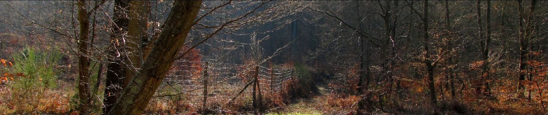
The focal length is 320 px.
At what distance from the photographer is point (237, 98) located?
1057cm

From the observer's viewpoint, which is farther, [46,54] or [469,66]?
[469,66]

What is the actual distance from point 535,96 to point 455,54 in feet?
8.28

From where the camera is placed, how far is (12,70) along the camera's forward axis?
7.09 metres

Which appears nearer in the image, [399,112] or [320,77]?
[399,112]

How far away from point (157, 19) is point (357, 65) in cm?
906

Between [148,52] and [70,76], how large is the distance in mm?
5286

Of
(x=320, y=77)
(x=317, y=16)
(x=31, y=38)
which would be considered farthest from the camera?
(x=320, y=77)

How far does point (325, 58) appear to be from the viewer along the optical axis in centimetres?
2606

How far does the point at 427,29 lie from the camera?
10734mm

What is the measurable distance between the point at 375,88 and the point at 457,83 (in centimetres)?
423

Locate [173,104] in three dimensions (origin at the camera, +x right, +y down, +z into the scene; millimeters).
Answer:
(-2907, 1376, 9164)

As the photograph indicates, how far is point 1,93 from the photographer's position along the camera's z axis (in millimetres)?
6258

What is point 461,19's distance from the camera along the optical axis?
14.1 metres

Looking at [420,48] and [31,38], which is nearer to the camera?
[31,38]

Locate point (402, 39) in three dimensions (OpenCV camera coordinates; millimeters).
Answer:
(5565, -768, 13688)

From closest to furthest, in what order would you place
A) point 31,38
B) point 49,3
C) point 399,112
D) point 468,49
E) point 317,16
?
point 49,3 → point 31,38 → point 399,112 → point 317,16 → point 468,49

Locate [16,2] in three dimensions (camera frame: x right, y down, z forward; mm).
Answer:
(-3772, -804, 4625)

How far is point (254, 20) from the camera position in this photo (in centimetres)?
338

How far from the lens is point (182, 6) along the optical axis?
2414 mm

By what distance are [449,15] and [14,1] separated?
16129 mm

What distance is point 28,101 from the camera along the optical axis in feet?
20.4

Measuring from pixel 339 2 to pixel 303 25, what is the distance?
18.2m
